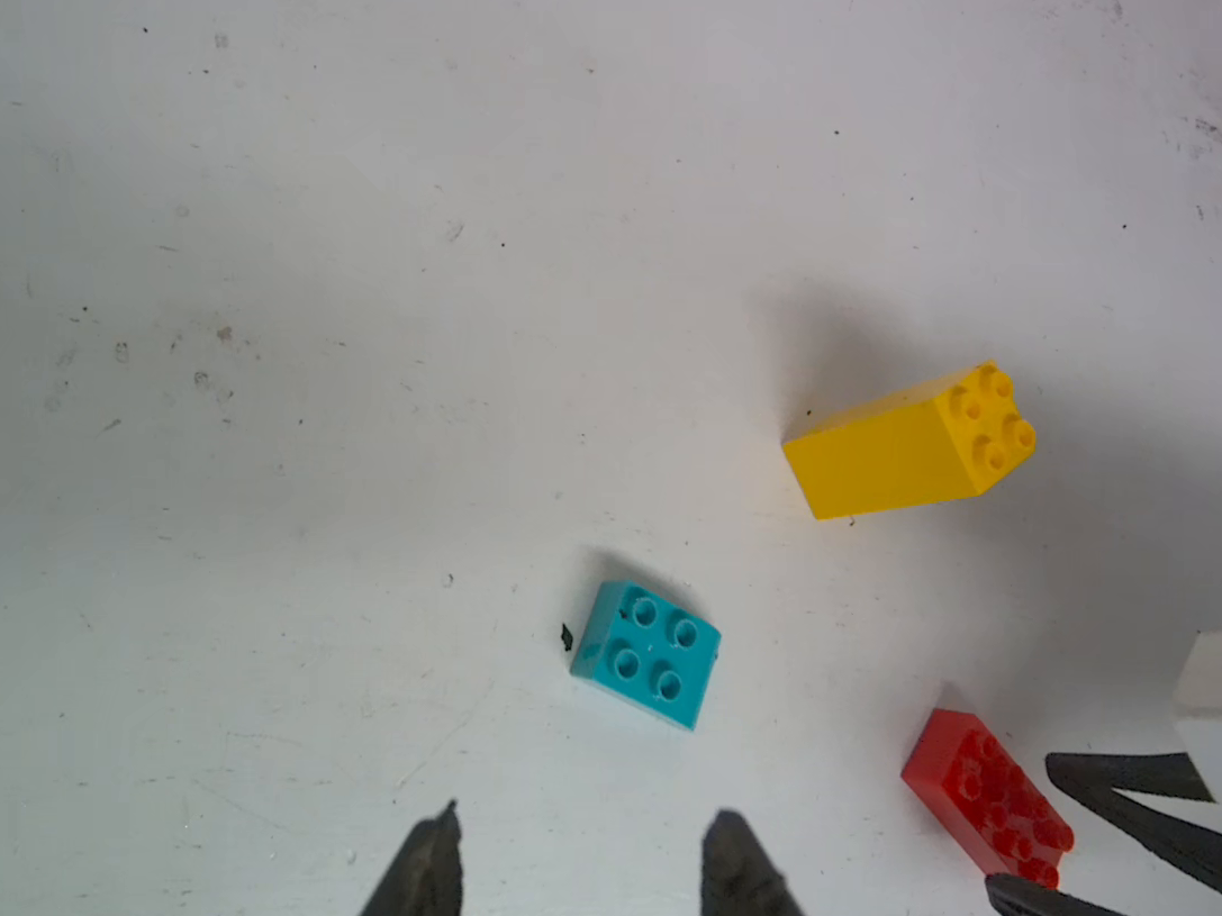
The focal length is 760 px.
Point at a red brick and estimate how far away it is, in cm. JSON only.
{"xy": [988, 799], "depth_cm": 28.6}
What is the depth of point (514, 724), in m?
0.242
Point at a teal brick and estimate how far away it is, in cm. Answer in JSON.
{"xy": [645, 652], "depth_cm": 24.5}
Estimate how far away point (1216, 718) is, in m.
0.179
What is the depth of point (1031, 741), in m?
0.325
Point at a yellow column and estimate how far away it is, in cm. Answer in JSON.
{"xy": [906, 443], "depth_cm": 25.1}
